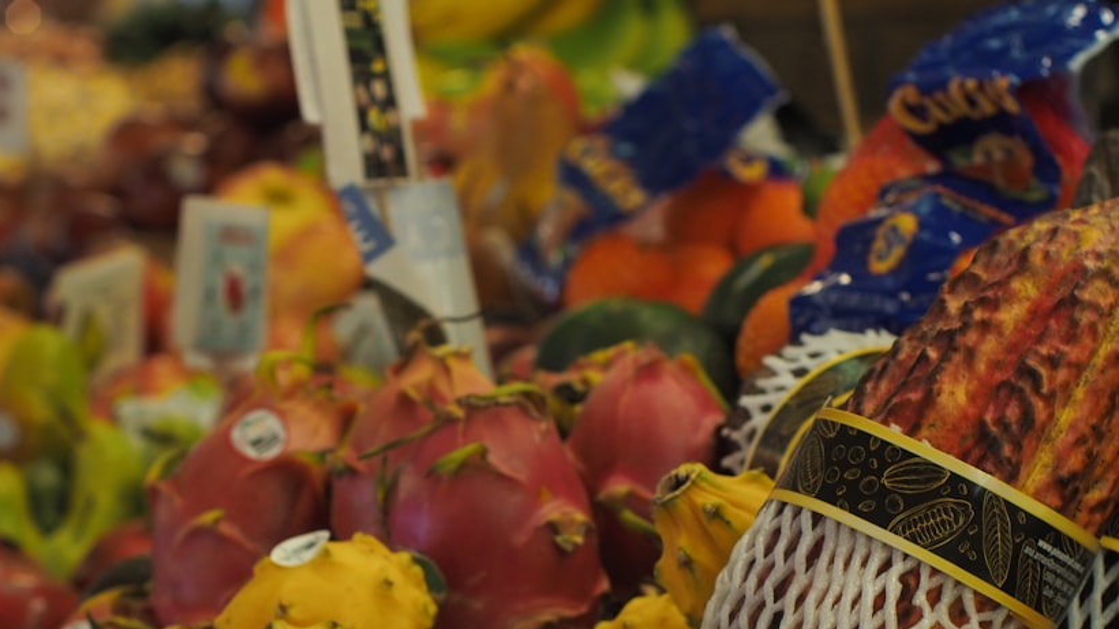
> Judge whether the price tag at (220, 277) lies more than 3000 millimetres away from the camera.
No.
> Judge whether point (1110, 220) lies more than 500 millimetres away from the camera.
Yes.
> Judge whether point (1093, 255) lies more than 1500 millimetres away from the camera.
No.
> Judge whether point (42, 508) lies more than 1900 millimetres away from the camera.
No.
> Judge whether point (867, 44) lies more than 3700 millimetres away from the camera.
No.
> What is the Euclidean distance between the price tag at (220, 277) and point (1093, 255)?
Approximately 0.638 metres.
